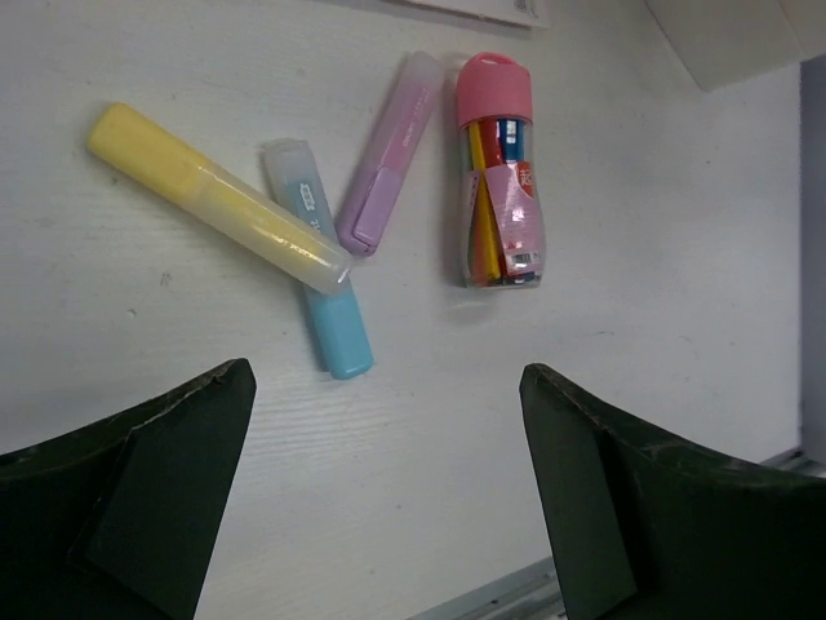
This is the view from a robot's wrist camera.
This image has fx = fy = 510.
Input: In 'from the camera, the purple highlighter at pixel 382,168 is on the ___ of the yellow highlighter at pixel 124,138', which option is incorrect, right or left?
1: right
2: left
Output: 2
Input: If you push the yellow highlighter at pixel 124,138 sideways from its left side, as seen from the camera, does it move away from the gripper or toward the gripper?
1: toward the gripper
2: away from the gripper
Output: 1
